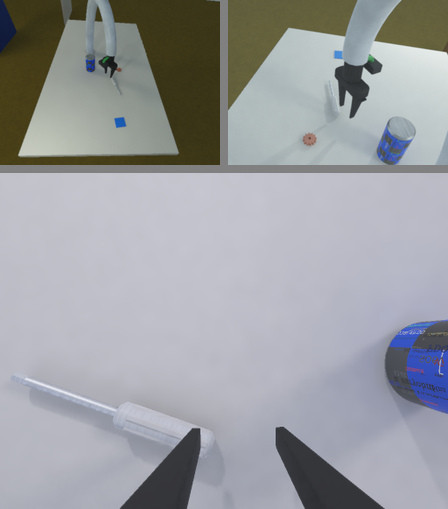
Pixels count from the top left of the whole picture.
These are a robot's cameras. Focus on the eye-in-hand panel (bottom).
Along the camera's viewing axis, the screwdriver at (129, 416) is 5.8in out.
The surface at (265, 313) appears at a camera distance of 6.6in.
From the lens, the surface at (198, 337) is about 6.6in away.
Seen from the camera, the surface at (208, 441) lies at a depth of 5.9in.
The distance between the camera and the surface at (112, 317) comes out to 6.5in.
